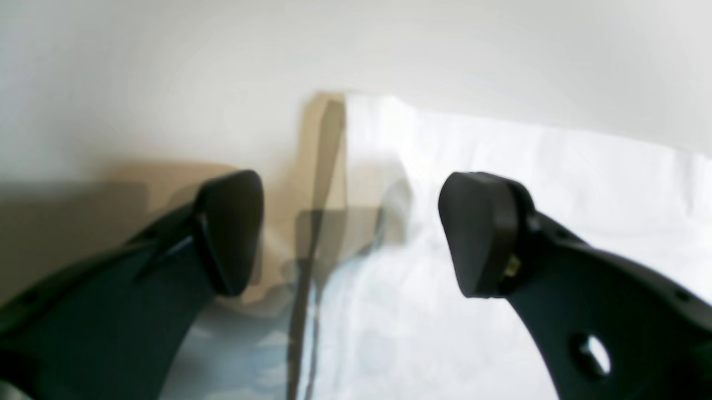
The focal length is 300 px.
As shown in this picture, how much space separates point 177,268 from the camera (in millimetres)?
68

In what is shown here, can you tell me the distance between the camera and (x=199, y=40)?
0.344 feet

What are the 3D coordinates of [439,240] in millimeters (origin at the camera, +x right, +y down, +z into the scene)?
(35, 17, 135)

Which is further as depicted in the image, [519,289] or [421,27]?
[421,27]

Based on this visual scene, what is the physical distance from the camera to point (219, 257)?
2.94 inches

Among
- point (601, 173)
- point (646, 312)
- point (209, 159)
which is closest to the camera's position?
point (646, 312)

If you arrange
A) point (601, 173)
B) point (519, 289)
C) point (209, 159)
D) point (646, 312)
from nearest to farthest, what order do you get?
point (646, 312), point (519, 289), point (209, 159), point (601, 173)

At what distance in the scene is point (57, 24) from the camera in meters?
0.095

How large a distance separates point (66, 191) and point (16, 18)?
0.057 m

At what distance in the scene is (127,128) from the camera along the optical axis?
10.3cm

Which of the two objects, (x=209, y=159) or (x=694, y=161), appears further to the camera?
(x=694, y=161)

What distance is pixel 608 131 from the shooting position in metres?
0.149

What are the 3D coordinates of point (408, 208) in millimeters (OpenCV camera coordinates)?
(20, 2, 129)

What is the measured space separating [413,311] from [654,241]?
0.471 ft

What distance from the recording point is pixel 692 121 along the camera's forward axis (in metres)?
0.159

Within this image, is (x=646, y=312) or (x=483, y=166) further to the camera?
(x=483, y=166)

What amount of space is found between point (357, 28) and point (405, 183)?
0.064 metres

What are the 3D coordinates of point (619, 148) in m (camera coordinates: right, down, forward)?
(0.131, -0.028, 0.152)

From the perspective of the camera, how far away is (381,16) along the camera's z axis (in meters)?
0.118

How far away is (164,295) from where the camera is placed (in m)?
0.066

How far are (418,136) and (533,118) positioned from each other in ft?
0.188

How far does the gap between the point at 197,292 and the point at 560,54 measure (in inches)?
6.71

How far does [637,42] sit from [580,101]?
4.3 centimetres
